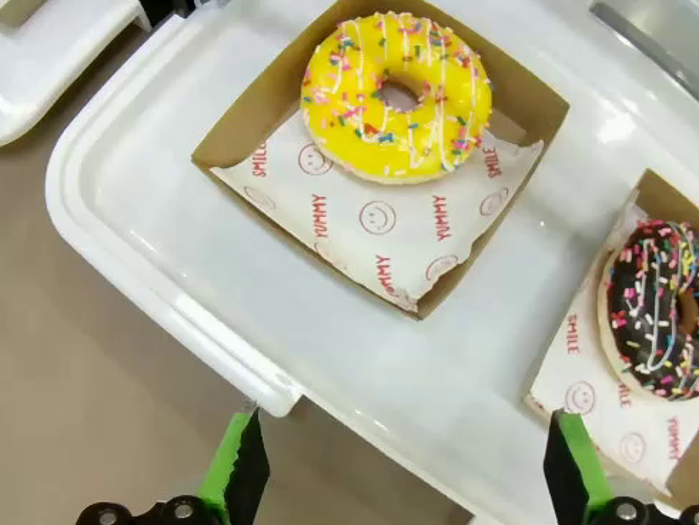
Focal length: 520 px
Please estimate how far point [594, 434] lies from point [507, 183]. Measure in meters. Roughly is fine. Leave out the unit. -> 0.14
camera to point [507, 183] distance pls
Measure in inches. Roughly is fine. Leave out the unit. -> 10
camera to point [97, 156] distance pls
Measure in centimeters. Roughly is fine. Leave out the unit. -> 24
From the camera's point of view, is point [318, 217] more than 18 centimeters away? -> Yes.
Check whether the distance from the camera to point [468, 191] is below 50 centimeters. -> Yes.
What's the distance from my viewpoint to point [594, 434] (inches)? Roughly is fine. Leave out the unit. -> 9
